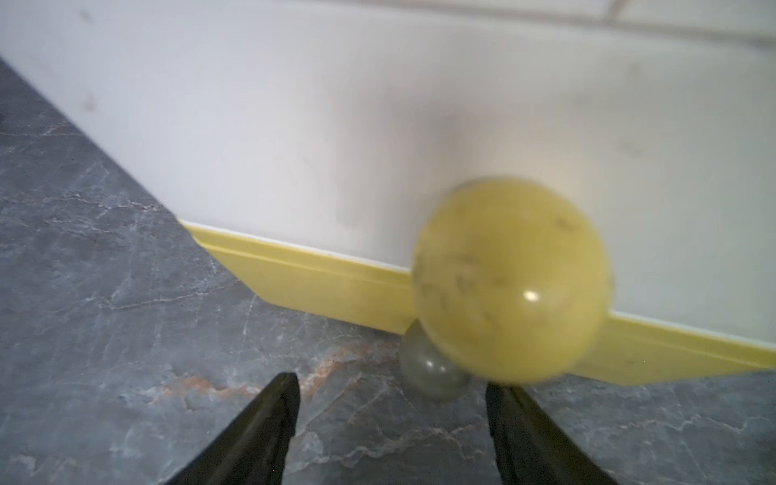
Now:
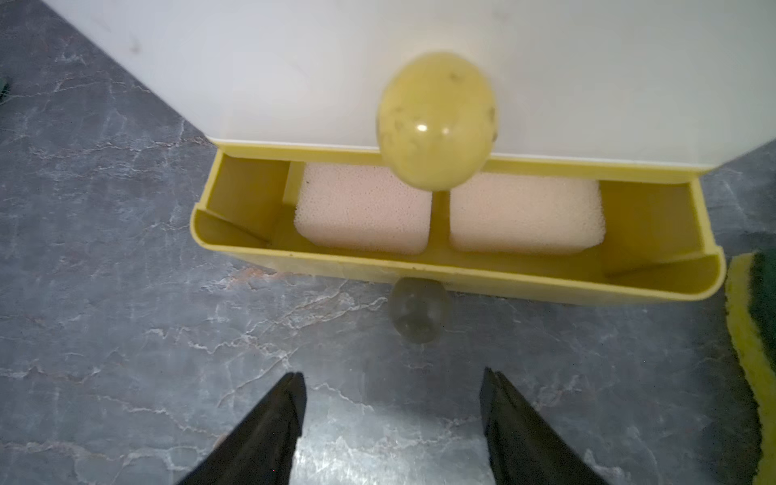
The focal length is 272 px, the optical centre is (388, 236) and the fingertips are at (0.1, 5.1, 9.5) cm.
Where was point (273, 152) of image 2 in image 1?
[255, 249]
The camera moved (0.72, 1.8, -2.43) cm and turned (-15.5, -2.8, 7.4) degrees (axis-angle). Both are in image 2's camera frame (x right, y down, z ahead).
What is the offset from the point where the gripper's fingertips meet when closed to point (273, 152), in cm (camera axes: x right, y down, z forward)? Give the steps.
Same point in image 1: (255, 249)
Lens distortion: small, but non-square pixels can throw off triangulation
Depth by eye ≈ 11.0 cm
Right of the camera ≈ -4.7 cm
Down from the camera ≈ -3.2 cm
Offset = (right, down, depth) - fingertips = (-4.7, -3.2, 11.0) - (0.1, 5.1, 9.5) = (-4.8, -8.3, 1.5) cm
Is that point where the fingertips would close? no
